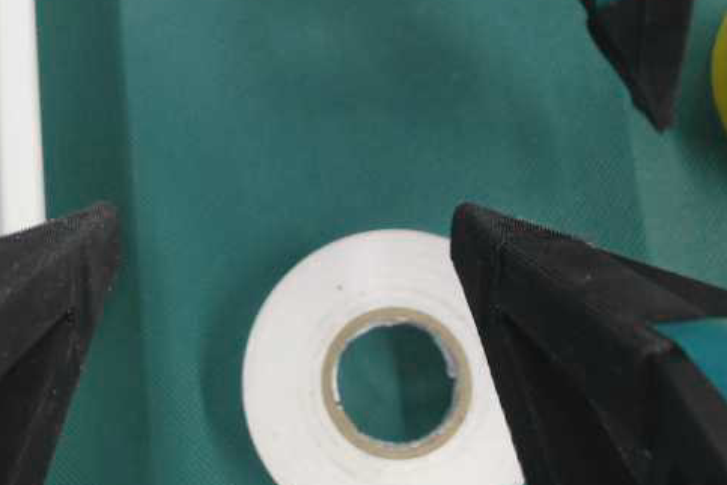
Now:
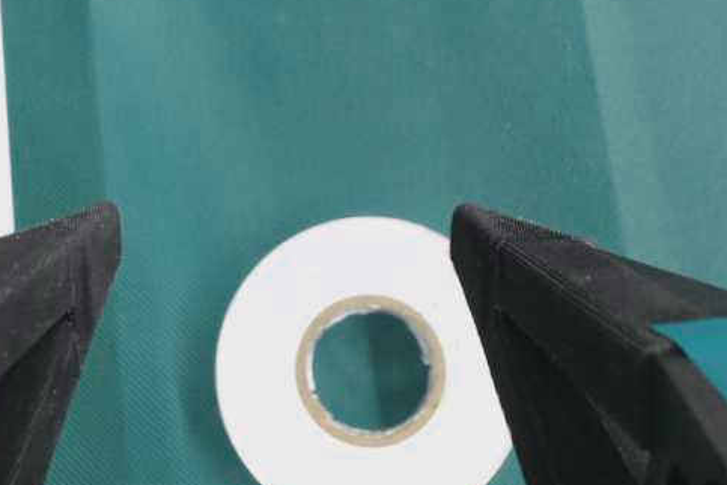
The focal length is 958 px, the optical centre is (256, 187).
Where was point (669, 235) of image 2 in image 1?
[694, 252]
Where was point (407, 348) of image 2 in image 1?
[432, 361]
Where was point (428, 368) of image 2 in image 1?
[453, 381]
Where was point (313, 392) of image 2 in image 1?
[338, 403]
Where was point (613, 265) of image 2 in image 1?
on the gripper
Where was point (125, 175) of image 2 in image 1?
[152, 183]
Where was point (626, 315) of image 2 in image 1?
on the gripper
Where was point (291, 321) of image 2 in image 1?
[317, 331]
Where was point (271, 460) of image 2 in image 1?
[296, 469]
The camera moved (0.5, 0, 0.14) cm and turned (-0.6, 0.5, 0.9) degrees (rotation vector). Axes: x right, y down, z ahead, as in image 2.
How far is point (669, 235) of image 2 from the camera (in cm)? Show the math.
Match in image 1: (694, 252)
Lens distortion: small
Without the rotation = (694, 252) rotated by (0.6, -0.5, -0.9) degrees = (685, 235)
Shift in x = 685 - 669 = 16 px
Pixels from centre = 685 - 256 = 429 px
Depth = (focal length × move right - pixels from centre × move ahead) / shift = (958 × 0.5 - 429 × 0.14) / 16 = (479 - 60.06) / 16 = 418.94 / 16 = 26.2 cm
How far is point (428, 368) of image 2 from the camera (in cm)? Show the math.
Match in image 1: (453, 381)
Lens distortion: small
Without the rotation = (453, 381) rotated by (0.6, -0.5, -0.9) degrees = (447, 367)
Shift in x = 447 - 428 = 19 px
Pixels from centre = 447 - 256 = 191 px
Depth = (focal length × move right - pixels from centre × move ahead) / shift = (958 × 0.5 - 191 × 0.14) / 19 = (479 - 26.74) / 19 = 452.26 / 19 = 23.8 cm
